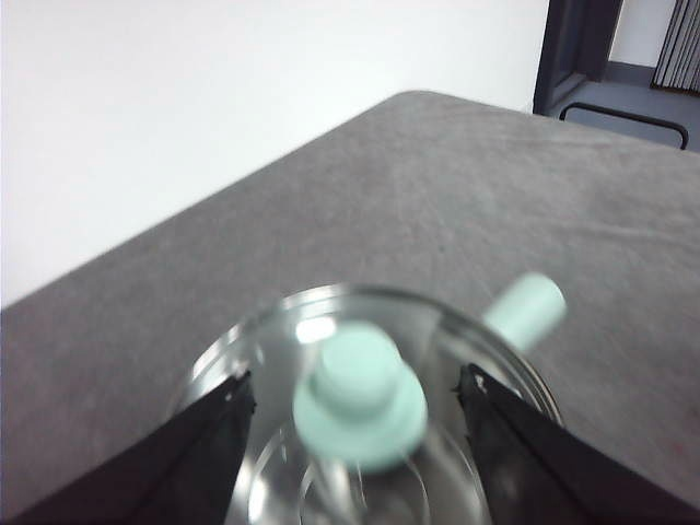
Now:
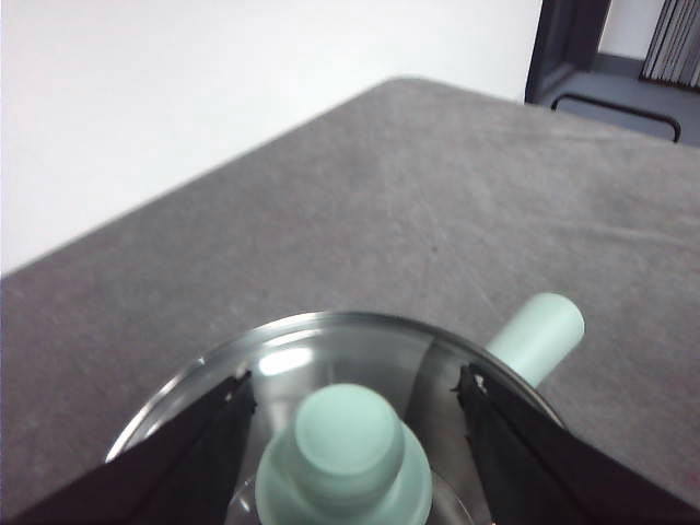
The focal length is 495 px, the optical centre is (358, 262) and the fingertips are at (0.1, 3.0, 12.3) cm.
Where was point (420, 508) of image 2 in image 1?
[415, 423]
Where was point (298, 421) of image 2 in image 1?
[324, 353]
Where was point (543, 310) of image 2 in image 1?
[528, 287]
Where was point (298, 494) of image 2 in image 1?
[324, 409]
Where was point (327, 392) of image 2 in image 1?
[345, 333]
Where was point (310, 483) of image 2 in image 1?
[334, 398]
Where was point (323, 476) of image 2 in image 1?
[343, 391]
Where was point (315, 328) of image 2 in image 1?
[334, 303]
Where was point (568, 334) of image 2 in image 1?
[550, 307]
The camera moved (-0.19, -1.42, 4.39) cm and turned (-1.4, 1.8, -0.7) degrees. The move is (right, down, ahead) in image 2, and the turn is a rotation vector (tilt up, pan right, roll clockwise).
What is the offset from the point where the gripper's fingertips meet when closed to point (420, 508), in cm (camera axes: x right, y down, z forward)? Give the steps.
Match in image 1: (415, 423)
Lens distortion: small
Without the rotation = (415, 423) rotated by (1.4, -1.8, 0.7) degrees = (397, 410)
Shift in y = 410 - 508 = -98 px
Pixels from centre = 410 - 262 = 148 px
Depth = (focal length * move down - pixels from centre * move ahead) / shift = (495 * (-1.42) - 148 * 4.39) / (-98) = (-702.9 - 649.72) / (-98) = -1352.62 / (-98) = 13.8 cm
Right of the camera = (x - centre x) * depth / focal length = (420 - 358) * 13.8 / 495 = 1.7 cm
Down from the camera = (y - centre y) * depth / focal length = (508 - 262) * 13.8 / 495 = 6.9 cm
Offset = (right, down, depth) - fingertips = (1.7, 6.9, 13.8) - (0.1, 3.0, 12.3) = (1.6, 3.9, 1.5) cm
Is that point where the fingertips would close? no
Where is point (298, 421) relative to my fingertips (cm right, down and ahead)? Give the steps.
Match in image 1: (324, 353)
Lens distortion: small
Without the rotation = (324, 353) rotated by (1.4, -1.8, 0.7) degrees = (307, 340)
Shift in y = 340 - 421 = -81 px
Pixels from centre = 340 - 262 = 78 px
Depth = (focal length * move down - pixels from centre * move ahead) / shift = (495 * (-1.42) - 78 * 4.39) / (-81) = (-702.9 - 342.42) / (-81) = -1045.32 / (-81) = 12.9 cm
Right of the camera = (x - centre x) * depth / focal length = (298 - 358) * 12.9 / 495 = -1.6 cm
Down from the camera = (y - centre y) * depth / focal length = (421 - 262) * 12.9 / 495 = 4.1 cm
Offset = (right, down, depth) - fingertips = (-1.6, 4.1, 12.9) - (0.1, 3.0, 12.3) = (-1.7, 1.1, 0.6) cm
Is that point where the fingertips would close? maybe
